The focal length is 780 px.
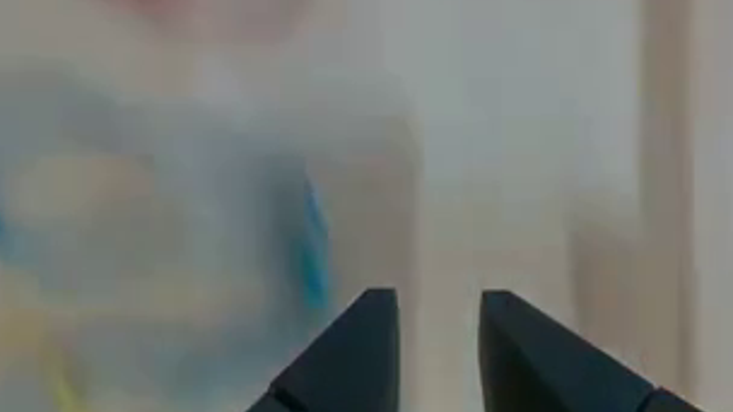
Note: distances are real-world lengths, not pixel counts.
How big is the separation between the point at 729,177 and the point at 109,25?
0.123 m

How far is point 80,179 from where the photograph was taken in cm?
15.0

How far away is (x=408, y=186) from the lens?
151 millimetres

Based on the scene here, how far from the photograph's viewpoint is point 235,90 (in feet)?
0.492

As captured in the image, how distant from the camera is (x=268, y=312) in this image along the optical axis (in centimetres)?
15.1

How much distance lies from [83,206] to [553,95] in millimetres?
92

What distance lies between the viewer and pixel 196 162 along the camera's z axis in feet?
0.493

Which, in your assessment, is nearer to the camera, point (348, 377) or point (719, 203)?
point (348, 377)

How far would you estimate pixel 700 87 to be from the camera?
0.498 feet

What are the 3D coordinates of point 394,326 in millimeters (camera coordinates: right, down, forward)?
(3, 14, 93)

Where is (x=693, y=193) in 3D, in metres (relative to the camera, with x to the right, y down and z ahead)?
(0.064, -0.002, 0.152)

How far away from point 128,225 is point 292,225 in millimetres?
31

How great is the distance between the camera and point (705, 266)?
15.3 cm

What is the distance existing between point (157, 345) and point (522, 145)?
79mm

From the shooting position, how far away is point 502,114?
151 millimetres

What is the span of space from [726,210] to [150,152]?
112mm

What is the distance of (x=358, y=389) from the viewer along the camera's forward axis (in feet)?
0.245

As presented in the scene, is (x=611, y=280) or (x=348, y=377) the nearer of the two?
(x=348, y=377)

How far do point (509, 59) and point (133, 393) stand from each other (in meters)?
0.096

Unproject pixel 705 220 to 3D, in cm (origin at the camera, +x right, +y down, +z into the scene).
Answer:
(6.6, 0.3, 15.2)
